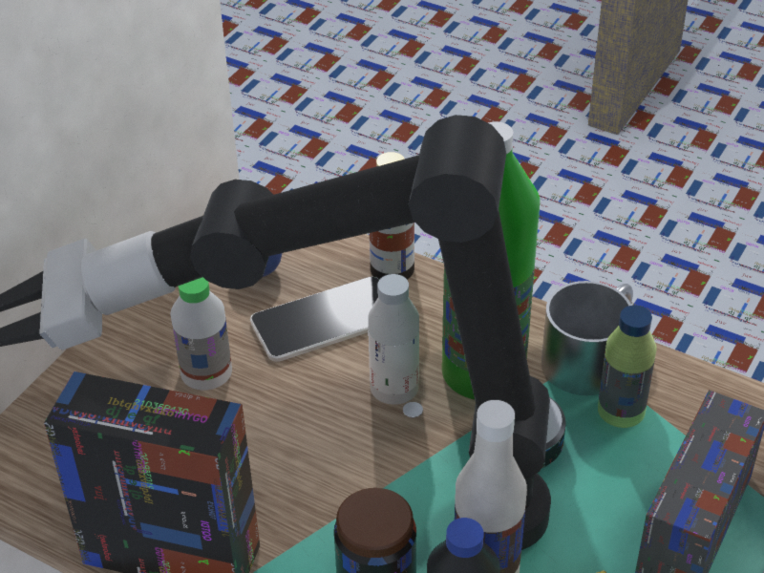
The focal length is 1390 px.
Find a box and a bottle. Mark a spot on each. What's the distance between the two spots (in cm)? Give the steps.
Box: at (154, 477), depth ≈ 115.7 cm
Bottle: at (495, 485), depth ≈ 113.3 cm
Gap in the image plane ≈ 28.3 cm
Depth gap = 115.7 - 113.3 = 2.4 cm
Straight-line distance = sqrt(gap in the image plane^2 + depth gap^2) = sqrt(28.3^2 + 2.4^2) = 28.4 cm
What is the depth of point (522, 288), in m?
1.328
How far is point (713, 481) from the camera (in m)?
1.219
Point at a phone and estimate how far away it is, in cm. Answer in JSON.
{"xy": [316, 320], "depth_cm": 149.7}
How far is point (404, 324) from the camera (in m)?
1.348
